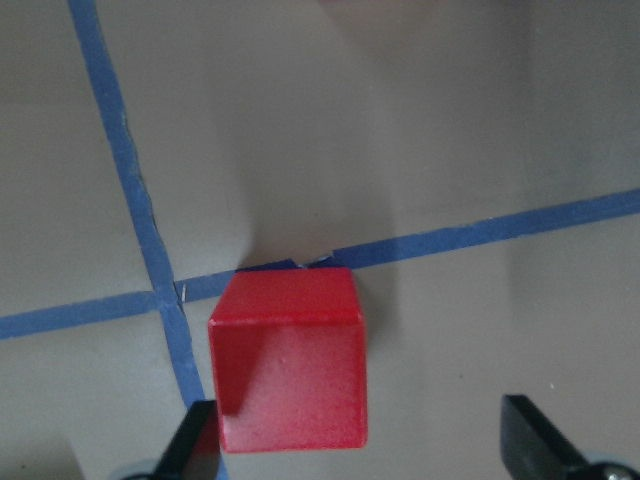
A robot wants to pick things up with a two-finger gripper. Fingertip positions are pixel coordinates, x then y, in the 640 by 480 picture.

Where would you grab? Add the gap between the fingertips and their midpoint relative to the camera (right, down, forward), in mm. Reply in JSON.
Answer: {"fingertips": [[199, 346], [389, 341]], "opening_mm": 73, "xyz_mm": [-10, 40, 178]}

